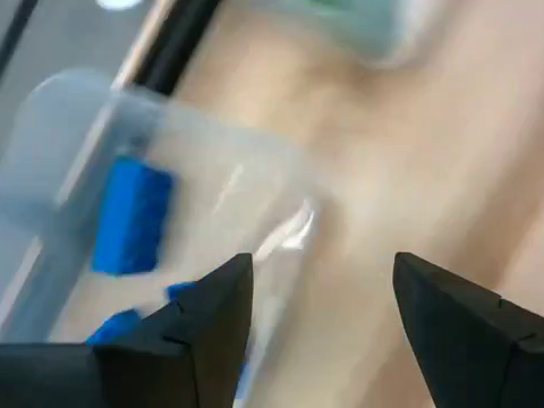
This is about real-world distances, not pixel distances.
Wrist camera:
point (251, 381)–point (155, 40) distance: 21.5 cm
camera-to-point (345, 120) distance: 21.6 cm
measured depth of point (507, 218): 18.8 cm
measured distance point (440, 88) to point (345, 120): 5.6 cm
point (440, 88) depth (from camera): 20.3 cm
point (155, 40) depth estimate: 23.0 cm
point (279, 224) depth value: 21.9 cm
